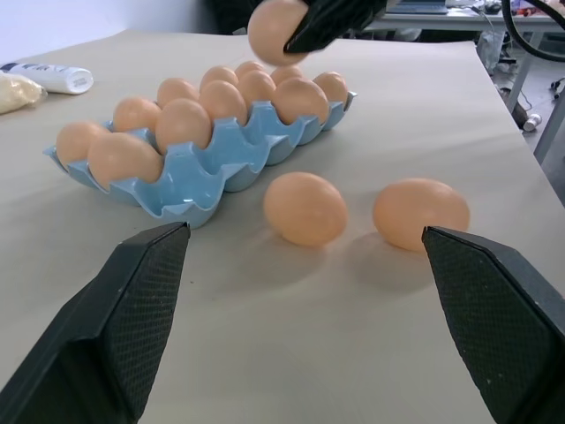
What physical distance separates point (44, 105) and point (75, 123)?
0.250 m

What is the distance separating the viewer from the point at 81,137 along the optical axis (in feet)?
0.759

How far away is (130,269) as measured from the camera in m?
0.068

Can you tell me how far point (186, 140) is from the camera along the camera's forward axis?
0.246 m

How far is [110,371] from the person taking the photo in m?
0.059

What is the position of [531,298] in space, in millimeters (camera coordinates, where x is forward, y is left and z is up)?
(62, -45, -15)

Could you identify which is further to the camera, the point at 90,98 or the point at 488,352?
the point at 90,98

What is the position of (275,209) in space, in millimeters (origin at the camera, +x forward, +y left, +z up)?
(194, 3, 2)

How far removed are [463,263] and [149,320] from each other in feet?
0.236

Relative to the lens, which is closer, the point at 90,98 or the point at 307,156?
the point at 307,156

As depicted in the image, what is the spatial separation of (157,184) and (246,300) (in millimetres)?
101

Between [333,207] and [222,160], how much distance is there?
10.0 cm

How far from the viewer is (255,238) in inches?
8.21

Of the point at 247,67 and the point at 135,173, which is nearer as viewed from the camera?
the point at 135,173

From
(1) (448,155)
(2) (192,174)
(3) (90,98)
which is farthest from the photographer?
(3) (90,98)

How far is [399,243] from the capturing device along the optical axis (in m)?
0.193

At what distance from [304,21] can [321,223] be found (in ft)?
0.454

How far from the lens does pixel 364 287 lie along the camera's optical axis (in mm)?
176

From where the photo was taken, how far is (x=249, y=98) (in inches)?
11.55

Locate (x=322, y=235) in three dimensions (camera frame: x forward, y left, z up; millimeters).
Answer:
(189, -22, -12)

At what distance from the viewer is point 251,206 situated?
23.8cm

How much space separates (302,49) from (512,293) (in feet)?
0.713

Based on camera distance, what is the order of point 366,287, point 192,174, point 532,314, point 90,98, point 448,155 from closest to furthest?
point 532,314 → point 366,287 → point 192,174 → point 448,155 → point 90,98
